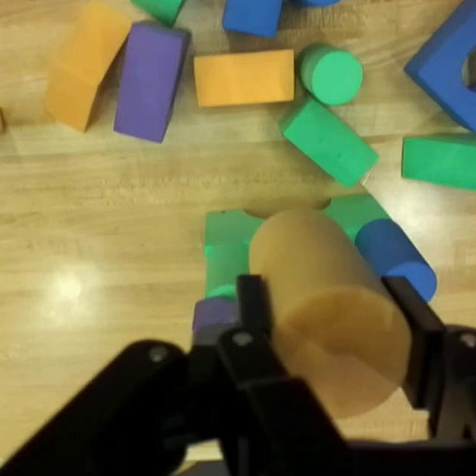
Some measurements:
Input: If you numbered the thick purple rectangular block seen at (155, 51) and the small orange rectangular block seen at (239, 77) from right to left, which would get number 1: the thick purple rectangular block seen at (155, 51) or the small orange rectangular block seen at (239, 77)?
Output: the small orange rectangular block
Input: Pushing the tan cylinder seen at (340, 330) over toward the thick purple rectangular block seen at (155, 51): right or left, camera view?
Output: left
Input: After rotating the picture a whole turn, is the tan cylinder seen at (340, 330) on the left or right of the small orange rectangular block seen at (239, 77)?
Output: right
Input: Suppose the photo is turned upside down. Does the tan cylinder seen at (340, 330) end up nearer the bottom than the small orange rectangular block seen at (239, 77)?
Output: no
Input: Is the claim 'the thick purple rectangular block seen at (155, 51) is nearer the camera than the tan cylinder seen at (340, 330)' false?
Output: yes
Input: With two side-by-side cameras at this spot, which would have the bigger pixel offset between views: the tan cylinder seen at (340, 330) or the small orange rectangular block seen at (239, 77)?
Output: the tan cylinder
